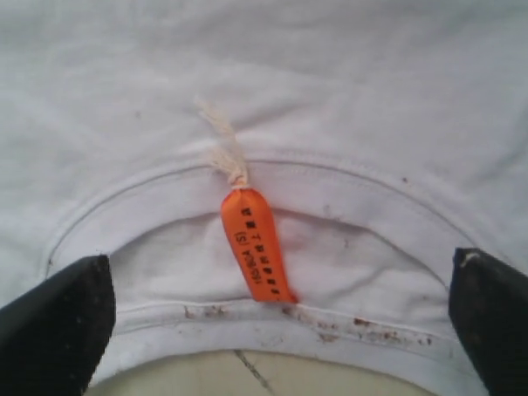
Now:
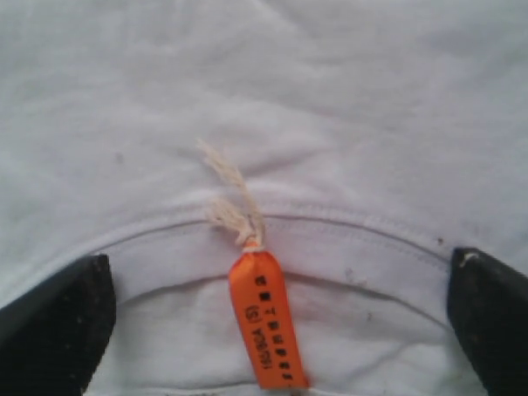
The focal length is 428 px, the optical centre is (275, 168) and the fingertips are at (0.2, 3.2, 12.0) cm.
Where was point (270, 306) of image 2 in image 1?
[256, 232]
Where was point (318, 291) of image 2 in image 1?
[302, 224]
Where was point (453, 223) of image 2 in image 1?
[418, 165]
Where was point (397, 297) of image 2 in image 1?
[369, 229]
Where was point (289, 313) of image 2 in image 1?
[276, 241]
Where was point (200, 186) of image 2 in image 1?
[202, 136]
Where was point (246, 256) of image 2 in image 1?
[234, 192]
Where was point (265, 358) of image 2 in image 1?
[255, 274]
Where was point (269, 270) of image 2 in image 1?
[254, 204]
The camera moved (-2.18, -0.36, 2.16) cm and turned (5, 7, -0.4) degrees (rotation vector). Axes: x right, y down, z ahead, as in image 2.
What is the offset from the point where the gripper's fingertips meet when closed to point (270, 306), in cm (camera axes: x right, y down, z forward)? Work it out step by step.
Same point in image 1: (256, 232)
Lens distortion: small
Corrected for the turn = (256, 232) rotated by (-5, -7, 0.4) degrees = (202, 272)
Shift in x = 202 - 270 = -68 px
Pixels from centre = 202 - 275 = -73 px
Depth = (focal length * move right - pixels from centre * move ahead) / shift = (428 * (-2.18) - (-73) * 2.16) / (-68) = (-933.04 - (-157.68)) / (-68) = -775.36 / (-68) = 11.4 cm
Right of the camera = (x - centre x) * depth / focal length = (270 - 275) * 11.4 / 428 = -0.1 cm
Down from the camera = (y - centre y) * depth / focal length = (306 - 168) * 11.4 / 428 = 3.7 cm
From the fingertips = (right, down, depth) - fingertips = (-0.1, 3.7, 11.4) - (0.2, 3.2, 12.0) = (-0.3, 0.5, -0.6) cm
Between the fingers? yes
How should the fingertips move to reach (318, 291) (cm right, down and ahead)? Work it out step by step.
Same point in image 1: (302, 224)
Lens distortion: small
Corrected for the turn = (302, 224) rotated by (-5, -7, 0.4) degrees = (249, 263)
Shift in x = 249 - 318 = -69 px
Pixels from centre = 249 - 275 = -26 px
Depth = (focal length * move right - pixels from centre * move ahead) / shift = (428 * (-2.18) - (-26) * 2.16) / (-69) = (-933.04 - (-56.16)) / (-69) = -876.88 / (-69) = 12.7 cm
Right of the camera = (x - centre x) * depth / focal length = (318 - 275) * 12.7 / 428 = 1.3 cm
Down from the camera = (y - centre y) * depth / focal length = (291 - 168) * 12.7 / 428 = 3.6 cm
From the fingertips = (right, down, depth) - fingertips = (1.3, 3.6, 12.7) - (0.2, 3.2, 12.0) = (1.1, 0.4, 0.7) cm
Between the fingers? maybe
